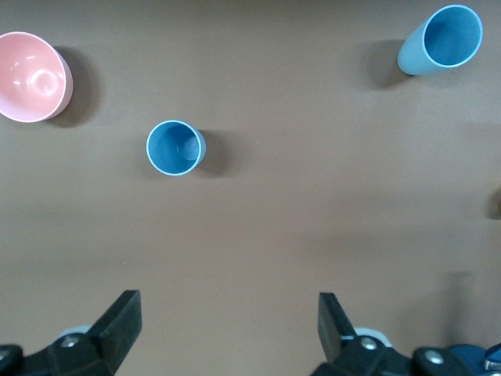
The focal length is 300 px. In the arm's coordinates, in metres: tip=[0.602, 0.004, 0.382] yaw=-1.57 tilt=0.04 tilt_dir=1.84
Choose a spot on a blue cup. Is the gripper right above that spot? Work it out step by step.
Blue cup: pixel (174, 144)
Going straight down, the gripper lands at: (252, 195)
Gap right in the image: about -0.132 m
Gap up in the image: about 0.091 m
Image right, in the arm's axes = (cos(yaw), sin(yaw)) = (cos(-1.57), sin(-1.57)) = (0.001, -1.000)
Image up, in the arm's axes = (-sin(yaw), cos(yaw)) = (1.000, 0.001)
Move = gap right * image right + gap up * image up = -0.132 * (0.001, -1.000) + 0.091 * (1.000, 0.001) = (0.091, 0.132) m
Target = tip + move = (0.602, 0.004) + (0.091, 0.132) = (0.693, 0.136) m
Distance to move = sqrt(0.091^2 + 0.132^2) = 0.160 m
Lined up (within 0.02 m)? 0.160 >= 0.02, so no
